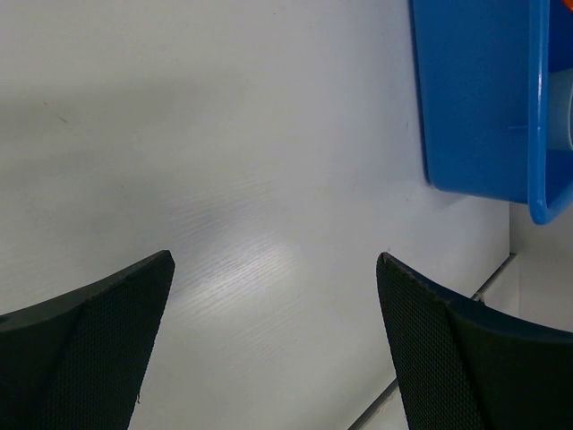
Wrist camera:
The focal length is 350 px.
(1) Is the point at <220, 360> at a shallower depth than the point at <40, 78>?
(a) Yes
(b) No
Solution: b
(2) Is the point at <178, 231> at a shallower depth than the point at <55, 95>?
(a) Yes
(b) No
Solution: b
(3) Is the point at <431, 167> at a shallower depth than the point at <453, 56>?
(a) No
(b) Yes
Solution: a
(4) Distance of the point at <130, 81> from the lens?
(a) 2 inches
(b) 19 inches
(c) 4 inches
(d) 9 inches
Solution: d
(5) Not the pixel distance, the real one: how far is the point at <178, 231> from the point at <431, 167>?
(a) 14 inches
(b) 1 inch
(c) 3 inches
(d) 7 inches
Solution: a
